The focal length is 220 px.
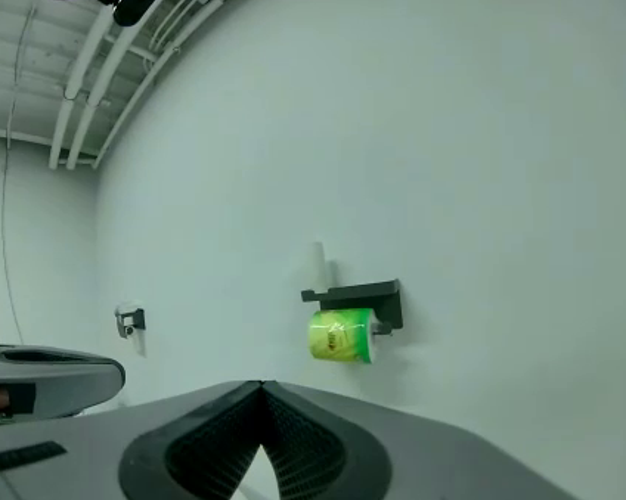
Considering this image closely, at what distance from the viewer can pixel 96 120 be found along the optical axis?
3.426ft

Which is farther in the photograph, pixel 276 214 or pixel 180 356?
pixel 180 356

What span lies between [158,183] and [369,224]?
947mm

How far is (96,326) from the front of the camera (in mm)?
1134

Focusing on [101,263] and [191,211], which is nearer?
[191,211]

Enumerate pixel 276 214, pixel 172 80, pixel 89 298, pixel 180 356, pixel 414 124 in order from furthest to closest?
pixel 89 298, pixel 172 80, pixel 180 356, pixel 276 214, pixel 414 124

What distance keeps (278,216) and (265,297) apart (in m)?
0.217

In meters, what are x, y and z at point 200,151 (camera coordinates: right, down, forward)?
(-0.410, -0.388, 0.736)

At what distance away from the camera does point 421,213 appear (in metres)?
0.435

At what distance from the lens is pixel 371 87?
493 millimetres

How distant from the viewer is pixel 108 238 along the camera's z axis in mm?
1143

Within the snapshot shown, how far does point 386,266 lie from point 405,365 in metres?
0.202

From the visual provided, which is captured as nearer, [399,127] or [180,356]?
[399,127]

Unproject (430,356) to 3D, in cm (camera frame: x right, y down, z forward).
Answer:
(23.6, 19.8, 39.8)

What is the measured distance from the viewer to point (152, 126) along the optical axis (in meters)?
0.966

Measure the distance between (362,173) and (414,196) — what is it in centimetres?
12.1

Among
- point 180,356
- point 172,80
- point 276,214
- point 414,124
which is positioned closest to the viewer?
point 414,124

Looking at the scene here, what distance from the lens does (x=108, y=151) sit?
139.0 centimetres

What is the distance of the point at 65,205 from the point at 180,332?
1710mm

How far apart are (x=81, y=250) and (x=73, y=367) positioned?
2.009 metres

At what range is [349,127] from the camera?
510 mm

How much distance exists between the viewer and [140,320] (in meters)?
0.835

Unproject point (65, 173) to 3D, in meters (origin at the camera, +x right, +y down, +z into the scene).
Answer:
(-2.054, -0.746, 1.121)
